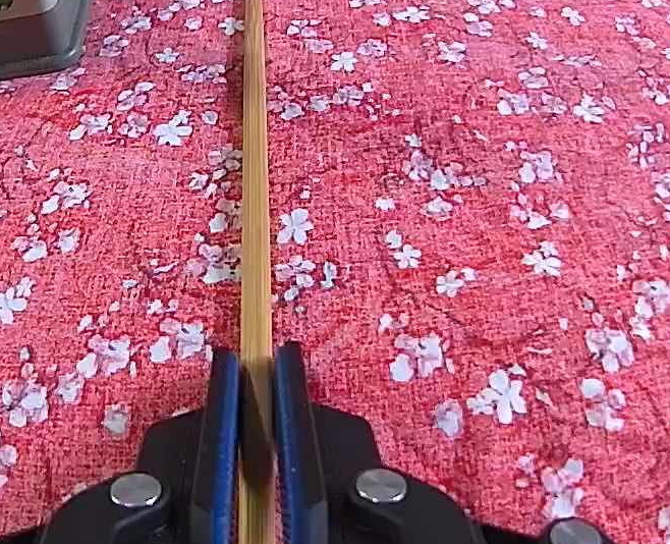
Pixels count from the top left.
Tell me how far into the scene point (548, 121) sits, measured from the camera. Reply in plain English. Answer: It's 17.1 centimetres away.
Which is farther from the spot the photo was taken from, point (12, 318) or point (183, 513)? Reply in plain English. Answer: Point (12, 318) sits farther back.
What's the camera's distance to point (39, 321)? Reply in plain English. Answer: Roughly 12.8 centimetres.
